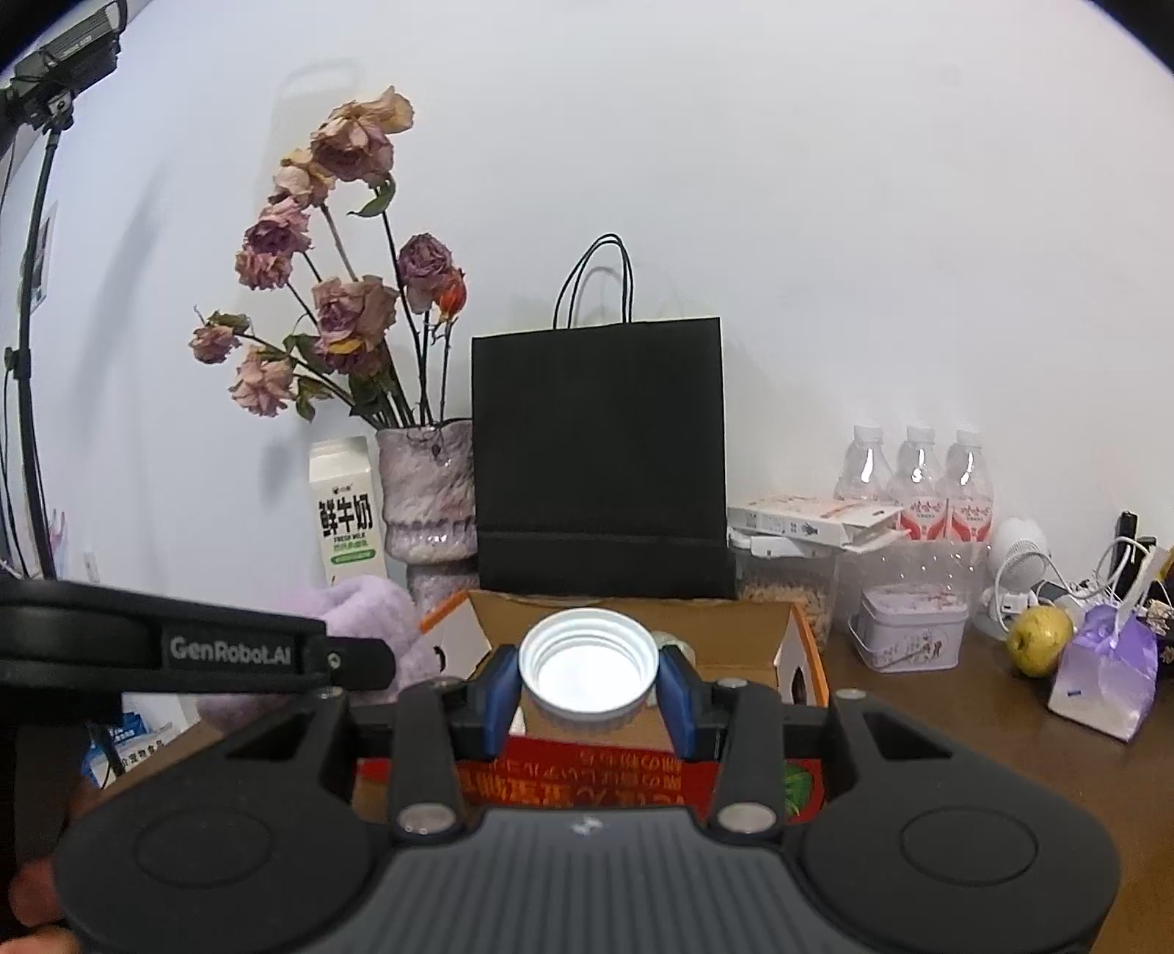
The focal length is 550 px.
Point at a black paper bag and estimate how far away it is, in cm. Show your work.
Location: (596, 428)
Edges: (593, 327), (607, 594)
Size in the image = sqrt((607 - 593)^2 + (594 - 327)^2) = 267 px
True size: about 25.7 cm
Depth = focal length * true size / size in the image = 550 * 25.7 / 267 = 52.9 cm
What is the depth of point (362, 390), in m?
0.548
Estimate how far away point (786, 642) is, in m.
0.463
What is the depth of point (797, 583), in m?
0.497
